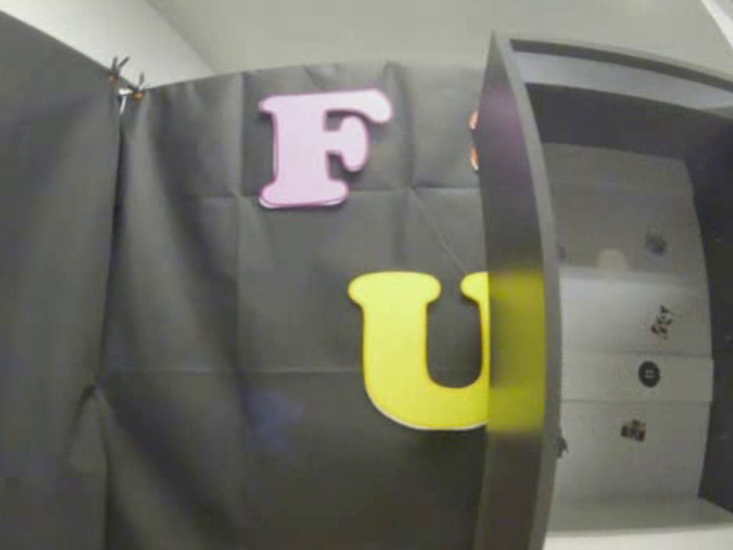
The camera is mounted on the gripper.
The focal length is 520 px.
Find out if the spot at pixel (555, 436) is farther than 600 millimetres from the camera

no

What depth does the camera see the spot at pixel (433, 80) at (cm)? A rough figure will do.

119 centimetres

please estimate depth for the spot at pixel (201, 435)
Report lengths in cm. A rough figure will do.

89 centimetres

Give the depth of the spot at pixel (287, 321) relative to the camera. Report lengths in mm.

972 millimetres

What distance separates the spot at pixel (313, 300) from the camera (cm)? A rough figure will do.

99 centimetres

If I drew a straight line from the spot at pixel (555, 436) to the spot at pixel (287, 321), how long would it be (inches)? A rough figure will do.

25 inches

